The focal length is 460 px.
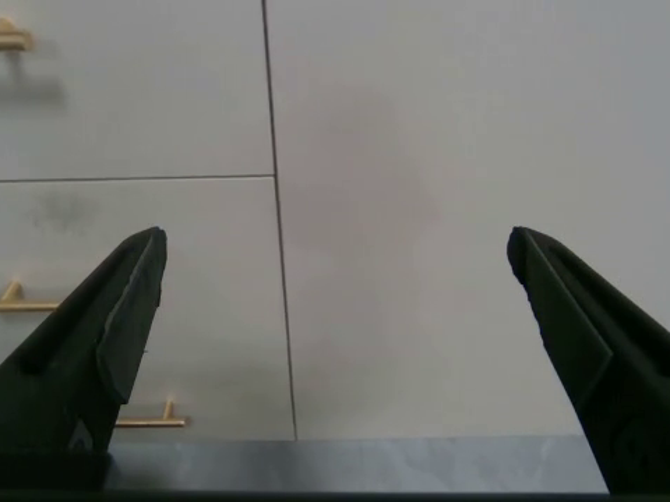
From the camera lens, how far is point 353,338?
1.593 feet

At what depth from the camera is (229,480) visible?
662 mm

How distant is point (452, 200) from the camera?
1.179 ft

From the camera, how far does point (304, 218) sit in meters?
0.362

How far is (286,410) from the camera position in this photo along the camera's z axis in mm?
594

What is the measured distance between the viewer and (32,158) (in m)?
0.306

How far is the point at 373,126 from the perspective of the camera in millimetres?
307

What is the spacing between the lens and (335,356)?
0.508 meters

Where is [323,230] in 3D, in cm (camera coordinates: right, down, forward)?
(-1.0, -1.7, 37.4)

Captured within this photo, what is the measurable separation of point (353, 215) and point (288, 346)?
7.75 inches

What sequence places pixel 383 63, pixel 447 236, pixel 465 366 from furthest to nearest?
1. pixel 465 366
2. pixel 447 236
3. pixel 383 63

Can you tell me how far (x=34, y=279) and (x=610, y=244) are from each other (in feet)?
1.678

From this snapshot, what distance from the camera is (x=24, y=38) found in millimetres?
228

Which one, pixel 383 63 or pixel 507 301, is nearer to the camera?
pixel 383 63

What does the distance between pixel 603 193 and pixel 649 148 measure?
0.043m

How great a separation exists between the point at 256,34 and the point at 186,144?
0.092 metres

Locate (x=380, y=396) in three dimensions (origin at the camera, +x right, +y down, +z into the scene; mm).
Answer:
(57, 187, 585)

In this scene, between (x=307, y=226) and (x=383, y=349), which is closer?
(x=307, y=226)

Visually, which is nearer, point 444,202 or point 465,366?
point 444,202

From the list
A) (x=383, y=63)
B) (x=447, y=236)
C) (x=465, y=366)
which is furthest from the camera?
(x=465, y=366)

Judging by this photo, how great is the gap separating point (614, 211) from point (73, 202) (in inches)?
16.83

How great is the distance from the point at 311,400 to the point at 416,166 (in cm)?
36.4

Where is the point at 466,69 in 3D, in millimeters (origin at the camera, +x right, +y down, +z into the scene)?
(80, -111, 282)
